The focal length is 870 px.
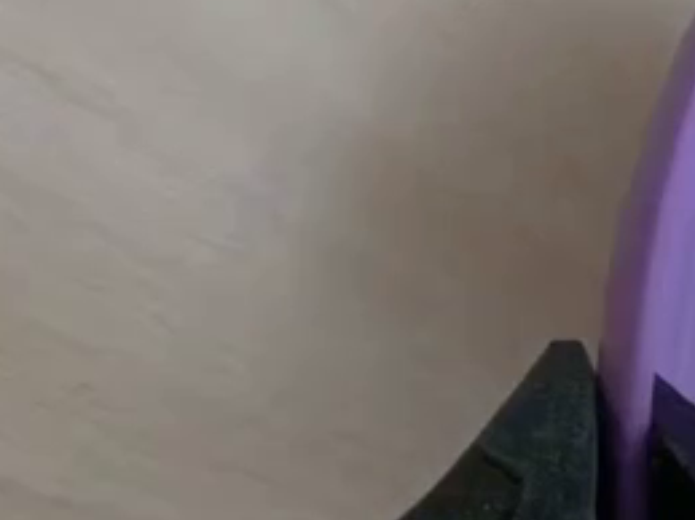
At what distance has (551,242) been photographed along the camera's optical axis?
15.4 centimetres

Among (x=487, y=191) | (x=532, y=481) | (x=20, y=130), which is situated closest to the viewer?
(x=532, y=481)

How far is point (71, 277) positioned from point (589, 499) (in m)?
0.087

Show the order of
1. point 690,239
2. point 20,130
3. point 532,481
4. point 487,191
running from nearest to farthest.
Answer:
point 532,481 < point 690,239 < point 20,130 < point 487,191

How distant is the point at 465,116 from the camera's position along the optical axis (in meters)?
0.149

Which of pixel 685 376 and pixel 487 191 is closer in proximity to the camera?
pixel 685 376

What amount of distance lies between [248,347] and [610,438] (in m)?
0.067

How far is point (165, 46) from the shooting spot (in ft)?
0.437

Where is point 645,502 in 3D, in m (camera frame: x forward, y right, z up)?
(0.079, 0.028, -0.023)

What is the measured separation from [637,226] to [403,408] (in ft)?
0.222

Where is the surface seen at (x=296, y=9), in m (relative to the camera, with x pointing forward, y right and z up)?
(0.139, -0.008, 0.040)

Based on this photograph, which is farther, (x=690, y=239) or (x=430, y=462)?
(x=430, y=462)

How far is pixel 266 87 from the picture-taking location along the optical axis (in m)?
0.138

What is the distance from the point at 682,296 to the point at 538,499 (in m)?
0.051

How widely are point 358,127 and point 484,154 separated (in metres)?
0.023

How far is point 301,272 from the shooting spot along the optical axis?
0.458 ft

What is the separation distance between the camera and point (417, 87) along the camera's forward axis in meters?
0.146

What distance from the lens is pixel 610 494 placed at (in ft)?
0.284

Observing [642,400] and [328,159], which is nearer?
[642,400]

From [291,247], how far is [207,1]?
1.54 inches

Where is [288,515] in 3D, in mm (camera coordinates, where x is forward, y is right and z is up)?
(139, -8, -39)

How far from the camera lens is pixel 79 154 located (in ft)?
0.426

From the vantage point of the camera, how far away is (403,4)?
5.72 inches
